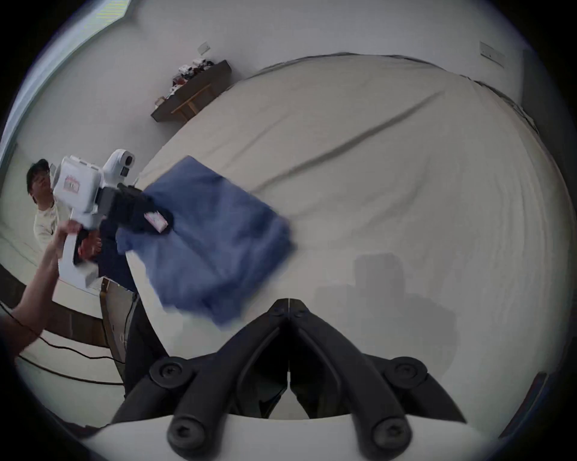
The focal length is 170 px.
Operator: Who's closer to the camera, the spot at x=382, y=326 or the spot at x=277, y=82?
Robot: The spot at x=382, y=326.
Operator: Is the spot at x=213, y=166 less than 20 centimetres from the camera?
Robot: No.
Operator: Work out how far the spot at x=207, y=115 is from the camera's viewpoint. Give it in centimeters. A rough figure will do. Don't use digits.
Robot: Sixty-eight centimetres.
Operator: From the camera's point of view, is the spot at x=239, y=185 more than 40 centimetres away?
Robot: No.
Operator: Please report the distance between the lens and the spot at x=381, y=122. Give it in centimeters. A rough figure will do. Don't use digits.
Robot: Twenty-five centimetres.
Operator: I want to know how far the spot at x=255, y=257 is from the camera. Give it in centimeters. A rough figure will do. Don't use digits.
Robot: Twenty centimetres.
Operator: Next, the distance between the spot at x=277, y=82 and the spot at x=381, y=122. Give it in centimeters. A rough figure will do. Don't use digits.
Robot: Fifty-nine centimetres.
